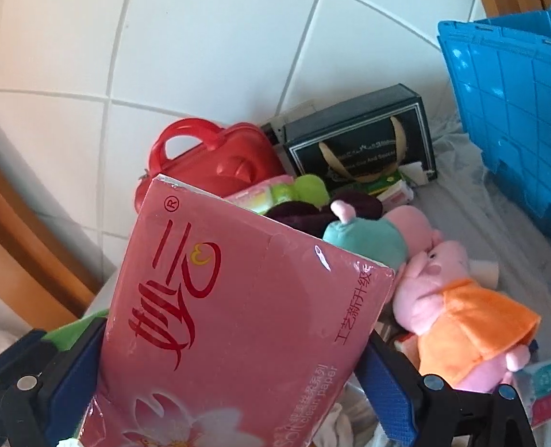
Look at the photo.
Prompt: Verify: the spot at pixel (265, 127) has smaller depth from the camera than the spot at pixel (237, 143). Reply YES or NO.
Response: NO.

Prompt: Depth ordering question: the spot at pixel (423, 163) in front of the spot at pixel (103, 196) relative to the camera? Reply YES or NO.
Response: YES.

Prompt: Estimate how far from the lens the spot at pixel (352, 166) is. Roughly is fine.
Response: 543 millimetres.

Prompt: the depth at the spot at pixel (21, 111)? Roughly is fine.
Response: 562 millimetres.

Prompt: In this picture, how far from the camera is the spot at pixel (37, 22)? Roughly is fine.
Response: 439 millimetres.

